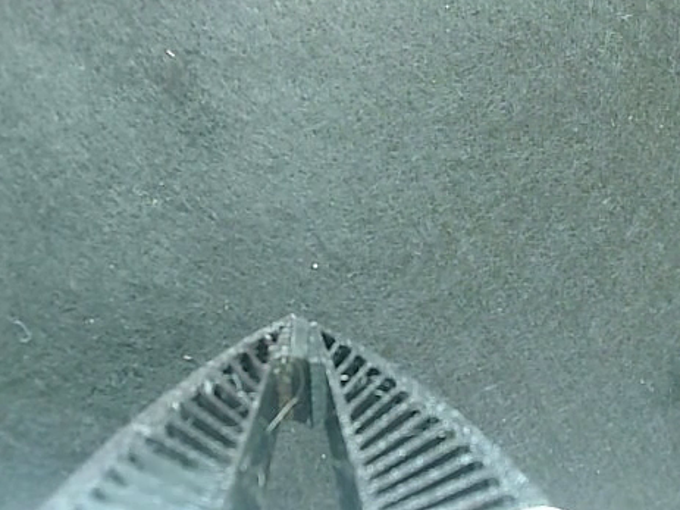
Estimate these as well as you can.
### From where this photo was taken, how far away is point (536,335)? In cm, please. Digits only.
16.8

### At what distance from the camera does point (250,9) appear? In cm, please. Digits only.
17.0

### Between point (388,394) and point (21,150), which is at greater depth?
point (21,150)

### What's the camera depth reading for point (360,409)? In cm, please. Digits only.
10.7

### Estimate the camera's range to point (268,99). In cm, please. Digits only.
16.6

### Estimate how far from the lens point (472,247) is. In cm, please. Digits only.
17.0

